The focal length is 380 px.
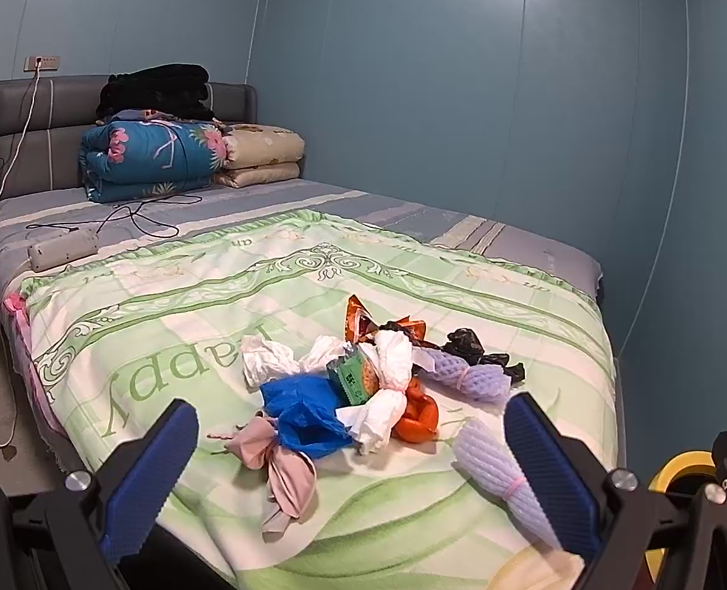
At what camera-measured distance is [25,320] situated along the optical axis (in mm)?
492

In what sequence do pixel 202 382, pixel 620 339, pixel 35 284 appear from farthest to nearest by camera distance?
1. pixel 620 339
2. pixel 35 284
3. pixel 202 382

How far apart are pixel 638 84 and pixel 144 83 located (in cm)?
226.1

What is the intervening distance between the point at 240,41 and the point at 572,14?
2.159 meters

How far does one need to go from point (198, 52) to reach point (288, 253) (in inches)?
80.78

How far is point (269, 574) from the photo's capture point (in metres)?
0.231

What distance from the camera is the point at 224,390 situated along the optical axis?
41.0cm

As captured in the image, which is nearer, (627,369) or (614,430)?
(614,430)

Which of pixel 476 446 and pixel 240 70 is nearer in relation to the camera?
pixel 476 446

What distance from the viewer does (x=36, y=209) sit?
3.629 feet

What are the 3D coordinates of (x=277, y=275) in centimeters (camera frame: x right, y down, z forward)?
(-17.3, -4.0, 75.1)

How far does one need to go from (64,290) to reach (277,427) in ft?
1.774

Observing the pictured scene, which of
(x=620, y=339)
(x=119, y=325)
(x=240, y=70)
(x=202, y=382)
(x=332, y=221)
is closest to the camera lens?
(x=202, y=382)

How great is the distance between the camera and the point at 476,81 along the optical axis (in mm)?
1632

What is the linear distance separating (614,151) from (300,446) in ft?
5.951

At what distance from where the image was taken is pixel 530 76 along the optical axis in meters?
1.486

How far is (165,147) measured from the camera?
1354 millimetres

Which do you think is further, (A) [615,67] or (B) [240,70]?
(B) [240,70]

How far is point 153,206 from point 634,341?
2178mm

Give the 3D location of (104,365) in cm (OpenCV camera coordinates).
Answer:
(-32.5, 9.0, 39.3)

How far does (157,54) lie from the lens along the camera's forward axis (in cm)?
171.0

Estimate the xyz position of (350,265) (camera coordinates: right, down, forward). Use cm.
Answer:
(-2.8, -6.4, 83.7)

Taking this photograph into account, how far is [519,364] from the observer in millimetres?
475
